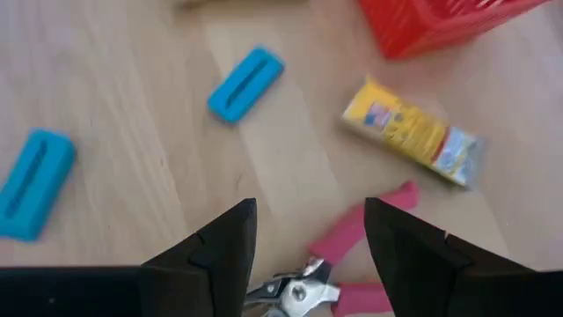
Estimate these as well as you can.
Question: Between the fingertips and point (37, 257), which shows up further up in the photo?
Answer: the fingertips

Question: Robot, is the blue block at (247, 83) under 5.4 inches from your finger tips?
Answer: yes

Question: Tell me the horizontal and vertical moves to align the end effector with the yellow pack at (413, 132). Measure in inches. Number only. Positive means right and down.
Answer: 3, 0

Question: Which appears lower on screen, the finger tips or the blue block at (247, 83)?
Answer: the finger tips

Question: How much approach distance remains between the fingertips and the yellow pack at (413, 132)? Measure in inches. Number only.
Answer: 3

